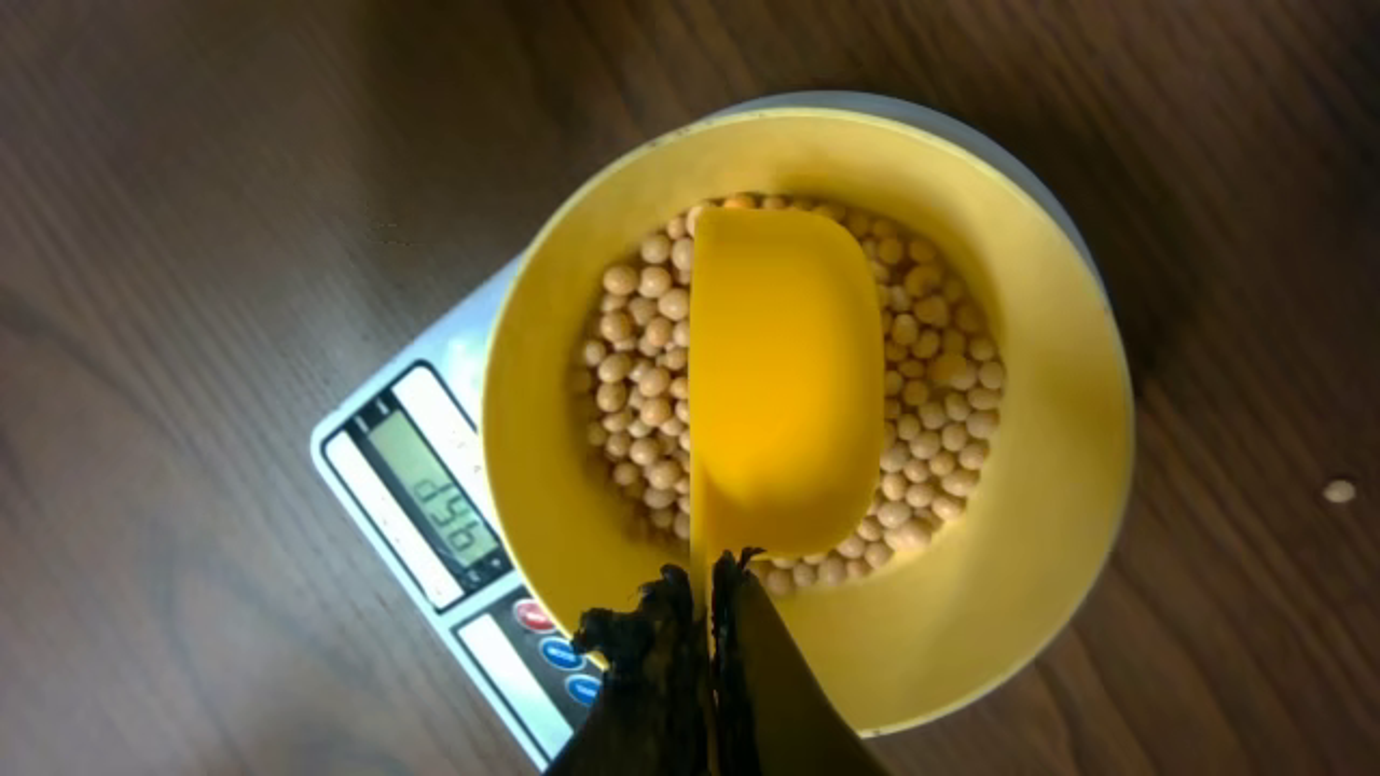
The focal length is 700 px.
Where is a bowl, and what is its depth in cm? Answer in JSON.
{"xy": [913, 636], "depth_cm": 14.8}
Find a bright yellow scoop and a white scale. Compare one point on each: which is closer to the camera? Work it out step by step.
Bright yellow scoop: at (783, 300), depth ~ 11.2 cm
White scale: at (395, 442), depth ~ 21.5 cm
Depths: 11.2 < 21.5
Answer: bright yellow scoop
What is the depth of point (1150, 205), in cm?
18.6
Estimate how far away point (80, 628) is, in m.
0.272
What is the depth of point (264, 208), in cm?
22.8
